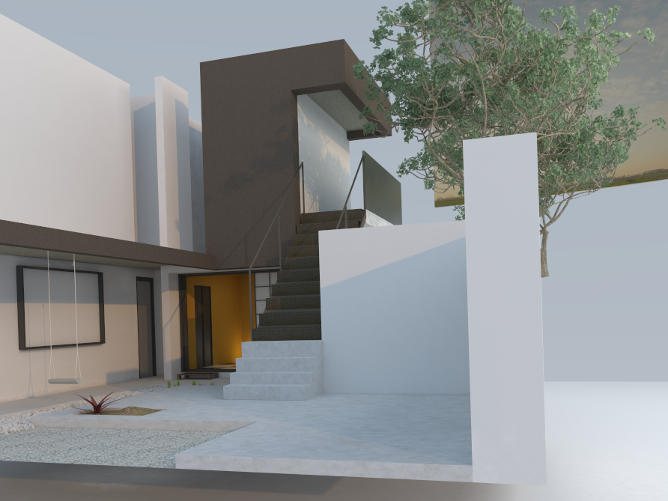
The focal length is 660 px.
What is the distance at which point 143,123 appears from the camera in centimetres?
1402

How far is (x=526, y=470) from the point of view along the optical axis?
4.33m

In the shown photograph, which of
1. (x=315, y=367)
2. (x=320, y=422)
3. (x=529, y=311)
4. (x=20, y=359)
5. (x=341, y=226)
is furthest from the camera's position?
(x=341, y=226)

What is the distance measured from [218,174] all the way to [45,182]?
9.50 ft

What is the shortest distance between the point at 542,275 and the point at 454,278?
28.8 ft

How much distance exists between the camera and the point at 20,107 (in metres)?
10.5

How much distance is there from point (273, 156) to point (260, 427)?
6.48 metres

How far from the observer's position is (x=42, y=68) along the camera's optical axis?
36.3ft

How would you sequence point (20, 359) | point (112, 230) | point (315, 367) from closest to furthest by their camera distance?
point (315, 367) < point (20, 359) < point (112, 230)

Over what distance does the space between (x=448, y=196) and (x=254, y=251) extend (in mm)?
12741

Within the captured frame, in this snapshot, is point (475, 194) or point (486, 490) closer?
point (475, 194)

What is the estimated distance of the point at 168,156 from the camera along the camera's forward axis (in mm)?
13012

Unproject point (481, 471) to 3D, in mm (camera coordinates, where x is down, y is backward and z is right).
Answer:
(1512, -4412, 1017)

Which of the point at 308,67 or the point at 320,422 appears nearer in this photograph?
the point at 320,422

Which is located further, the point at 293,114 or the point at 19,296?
the point at 293,114

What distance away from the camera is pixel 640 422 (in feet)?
33.3

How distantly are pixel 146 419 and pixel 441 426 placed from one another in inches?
127

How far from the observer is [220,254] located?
472 inches

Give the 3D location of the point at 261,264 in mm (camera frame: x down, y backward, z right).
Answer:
(256, -11733, -1278)

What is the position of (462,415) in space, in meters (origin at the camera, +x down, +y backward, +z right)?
(1.69, -6.67, 1.32)

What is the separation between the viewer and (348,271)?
9.02 meters

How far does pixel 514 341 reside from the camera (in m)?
4.43

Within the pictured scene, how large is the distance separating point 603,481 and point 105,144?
10.1 m
